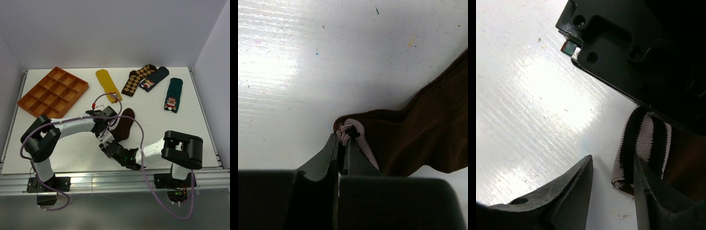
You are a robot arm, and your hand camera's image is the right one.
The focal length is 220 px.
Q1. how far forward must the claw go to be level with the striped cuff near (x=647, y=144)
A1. 0.8 centimeters

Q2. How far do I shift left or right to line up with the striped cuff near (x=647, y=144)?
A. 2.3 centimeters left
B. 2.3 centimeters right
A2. B. 2.3 centimeters right

